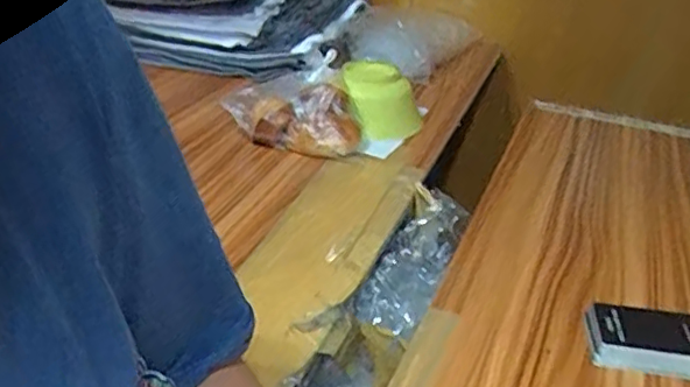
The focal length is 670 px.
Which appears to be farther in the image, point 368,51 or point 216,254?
point 368,51

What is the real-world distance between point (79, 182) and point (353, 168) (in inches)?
21.16

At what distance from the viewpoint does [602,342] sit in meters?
0.477

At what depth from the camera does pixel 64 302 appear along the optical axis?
0.685 feet

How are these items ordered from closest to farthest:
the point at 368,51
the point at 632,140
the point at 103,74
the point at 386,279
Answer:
the point at 103,74, the point at 386,279, the point at 632,140, the point at 368,51

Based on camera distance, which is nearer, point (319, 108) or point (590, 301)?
point (590, 301)

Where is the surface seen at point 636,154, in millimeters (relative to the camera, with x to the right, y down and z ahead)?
(343, -46, 785)

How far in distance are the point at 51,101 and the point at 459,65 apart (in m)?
0.885

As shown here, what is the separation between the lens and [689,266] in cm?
62.4

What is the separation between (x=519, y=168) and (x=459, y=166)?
0.509m

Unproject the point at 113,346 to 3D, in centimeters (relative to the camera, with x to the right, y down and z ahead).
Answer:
(-8.0, 5.3, 23.0)

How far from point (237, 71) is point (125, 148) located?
71.4 cm

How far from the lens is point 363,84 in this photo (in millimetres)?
832

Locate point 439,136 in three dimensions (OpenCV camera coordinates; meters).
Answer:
(0.131, -0.078, 0.922)

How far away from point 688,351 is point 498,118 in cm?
72.1

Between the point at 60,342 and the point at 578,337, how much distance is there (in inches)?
15.45

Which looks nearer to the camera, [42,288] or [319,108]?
[42,288]

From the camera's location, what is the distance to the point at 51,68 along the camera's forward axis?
214 mm

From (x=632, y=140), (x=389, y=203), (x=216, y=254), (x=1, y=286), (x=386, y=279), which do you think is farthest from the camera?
(x=632, y=140)

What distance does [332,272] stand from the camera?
57.0 cm

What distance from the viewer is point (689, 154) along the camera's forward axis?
2.565 feet

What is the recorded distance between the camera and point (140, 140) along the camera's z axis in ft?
0.878

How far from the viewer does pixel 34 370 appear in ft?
0.647
